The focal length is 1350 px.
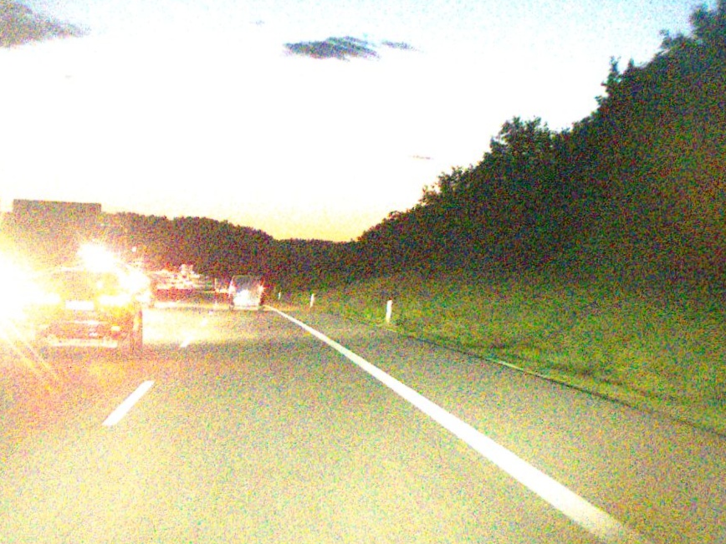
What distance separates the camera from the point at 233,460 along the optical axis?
38.4ft

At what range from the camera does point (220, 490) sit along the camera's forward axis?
400 inches

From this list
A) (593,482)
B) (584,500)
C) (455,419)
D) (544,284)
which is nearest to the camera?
(584,500)

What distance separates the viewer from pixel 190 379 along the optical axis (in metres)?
21.3

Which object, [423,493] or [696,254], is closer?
[423,493]

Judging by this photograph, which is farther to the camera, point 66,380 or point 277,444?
point 66,380

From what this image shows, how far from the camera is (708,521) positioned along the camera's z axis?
9.14 meters

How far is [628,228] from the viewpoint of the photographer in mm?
44280

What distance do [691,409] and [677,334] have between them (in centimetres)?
1322

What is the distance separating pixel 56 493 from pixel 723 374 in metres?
14.8

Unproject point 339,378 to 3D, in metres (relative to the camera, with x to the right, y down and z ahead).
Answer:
(-0.38, 1.67, 22.09)

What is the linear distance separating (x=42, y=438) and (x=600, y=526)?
6.27 meters

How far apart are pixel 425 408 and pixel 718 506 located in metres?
7.52

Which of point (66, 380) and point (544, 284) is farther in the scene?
point (544, 284)

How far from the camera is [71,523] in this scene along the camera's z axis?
8563 millimetres

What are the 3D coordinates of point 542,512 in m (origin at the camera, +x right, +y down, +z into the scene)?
(1.23, 1.58, 9.37)

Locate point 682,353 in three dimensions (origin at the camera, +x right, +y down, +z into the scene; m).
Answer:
(6.60, 1.61, 28.35)

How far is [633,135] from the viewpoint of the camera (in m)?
75.4

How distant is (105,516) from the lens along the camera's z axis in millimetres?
8798

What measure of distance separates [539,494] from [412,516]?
1.42 metres

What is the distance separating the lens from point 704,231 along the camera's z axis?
129 ft

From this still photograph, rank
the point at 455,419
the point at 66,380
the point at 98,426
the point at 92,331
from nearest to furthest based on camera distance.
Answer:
the point at 98,426 → the point at 455,419 → the point at 66,380 → the point at 92,331

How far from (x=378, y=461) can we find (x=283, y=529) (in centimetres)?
339
